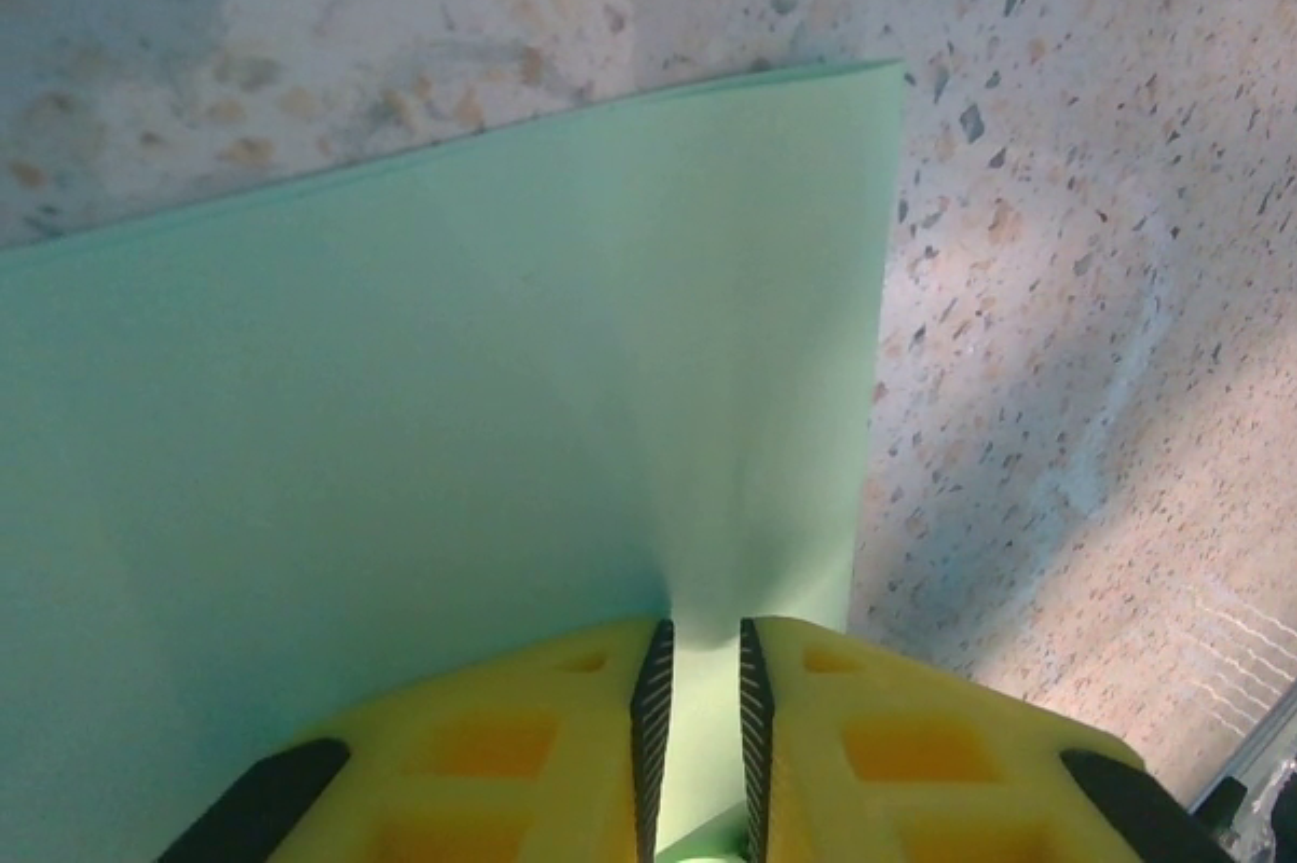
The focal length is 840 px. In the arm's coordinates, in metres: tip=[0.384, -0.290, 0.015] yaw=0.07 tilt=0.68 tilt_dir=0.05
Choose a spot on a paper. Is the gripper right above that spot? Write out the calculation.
Paper: pixel (352, 432)
Going straight down, the gripper lands at: (689, 640)
Error right in the image: about -0.030 m
Error up in the image: about 0.040 m
Image right, in the arm's axes = (cos(yaw), sin(yaw)) = (cos(0.07), sin(0.07)) = (0.998, 0.070)
Image up, in the arm's axes = (-sin(yaw), cos(yaw)) = (-0.070, 0.998)
Move = error right * image right + error up * image up = -0.030 * (0.998, 0.070) + 0.040 * (-0.070, 0.998) = (-0.033, 0.038) m
New position = tip + move = (0.384, -0.290) + (-0.033, 0.038) = (0.351, -0.252) m
Distance to move = sqrt((-0.033)^2 + 0.038^2) = 0.050 m
Lined up (within 0.02 m)? 0.050 >= 0.02, so no
